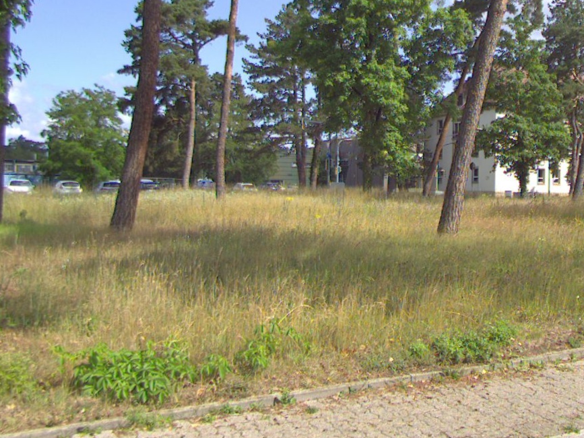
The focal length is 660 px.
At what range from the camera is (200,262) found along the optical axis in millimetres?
8355

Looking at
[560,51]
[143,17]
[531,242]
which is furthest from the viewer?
[560,51]

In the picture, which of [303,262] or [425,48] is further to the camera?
[425,48]

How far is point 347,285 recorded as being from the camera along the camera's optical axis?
21.7 ft

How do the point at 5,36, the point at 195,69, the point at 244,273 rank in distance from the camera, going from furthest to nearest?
the point at 195,69 → the point at 244,273 → the point at 5,36

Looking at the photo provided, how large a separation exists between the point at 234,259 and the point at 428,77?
35.1 metres

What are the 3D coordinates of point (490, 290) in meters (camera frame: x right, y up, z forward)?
(2.08, -0.73, 6.78)

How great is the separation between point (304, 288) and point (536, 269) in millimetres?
3370

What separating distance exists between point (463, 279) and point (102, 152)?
6216 centimetres

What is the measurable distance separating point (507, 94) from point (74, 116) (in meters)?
39.3

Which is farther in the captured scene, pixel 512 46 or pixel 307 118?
pixel 307 118

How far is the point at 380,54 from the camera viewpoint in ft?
137

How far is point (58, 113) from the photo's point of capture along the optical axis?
213 ft

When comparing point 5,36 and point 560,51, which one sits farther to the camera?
point 560,51

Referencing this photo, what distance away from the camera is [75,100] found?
64.7m

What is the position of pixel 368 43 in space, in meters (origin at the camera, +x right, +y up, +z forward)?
(4.76, 10.45, 40.43)

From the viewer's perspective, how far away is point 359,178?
43.4 meters

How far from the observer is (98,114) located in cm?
6572

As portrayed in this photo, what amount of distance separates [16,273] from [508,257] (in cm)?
664

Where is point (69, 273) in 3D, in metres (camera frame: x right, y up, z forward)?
(-2.41, -0.57, 7.66)

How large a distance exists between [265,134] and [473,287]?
64873 mm

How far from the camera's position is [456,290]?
6575 mm

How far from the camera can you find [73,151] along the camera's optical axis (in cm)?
6205
